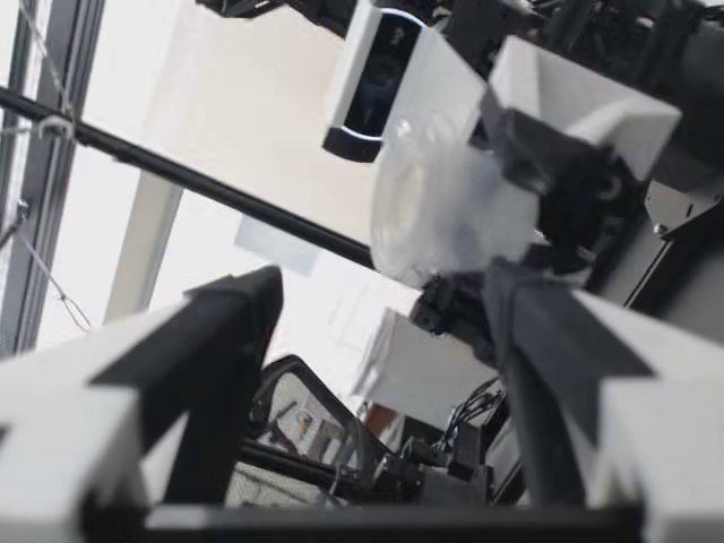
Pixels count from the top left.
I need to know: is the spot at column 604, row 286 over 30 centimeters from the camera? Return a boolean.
True

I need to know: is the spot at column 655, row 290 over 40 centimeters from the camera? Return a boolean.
True

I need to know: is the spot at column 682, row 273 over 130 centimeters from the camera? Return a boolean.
False

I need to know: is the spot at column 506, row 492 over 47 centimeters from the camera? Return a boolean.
True

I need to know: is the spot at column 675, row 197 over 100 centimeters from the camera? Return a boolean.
False

